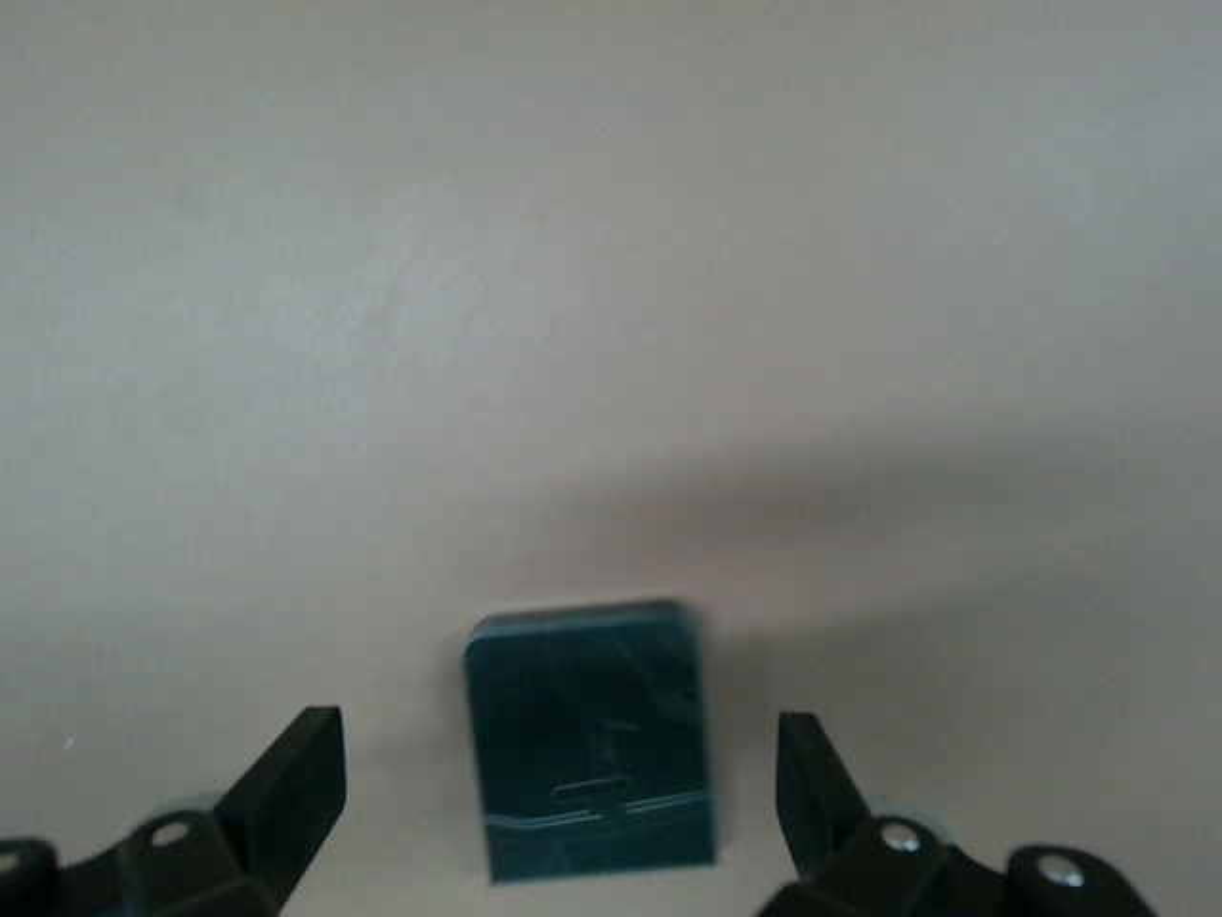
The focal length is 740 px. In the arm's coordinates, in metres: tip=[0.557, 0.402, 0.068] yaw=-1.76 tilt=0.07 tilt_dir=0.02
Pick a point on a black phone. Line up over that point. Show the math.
Black phone: at (592, 738)
Going straight down, the gripper lands at: (581, 651)
Error right in the image ≈ 0.003 m
Error up in the image ≈ -0.028 m
Image right, in the arm's axes = (cos(yaw), sin(yaw)) = (cos(-1.76), sin(-1.76)) = (-0.188, -0.982)
Image up, in the arm's axes = (-sin(yaw), cos(yaw)) = (0.982, -0.188)
Move = error right × image right + error up × image up = 0.003 × (-0.188, -0.982) + (-0.028) × (0.982, -0.188) = (-0.028, 0.002) m
Target = tip + move = (0.557, 0.402) + (-0.028, 0.002) = (0.529, 0.404) m
Distance to move = √((-0.028)² + 0.002²) = 0.028 m
Lined up before the move (within 0.02 m)? 0.028 ≥ 0.02, so no
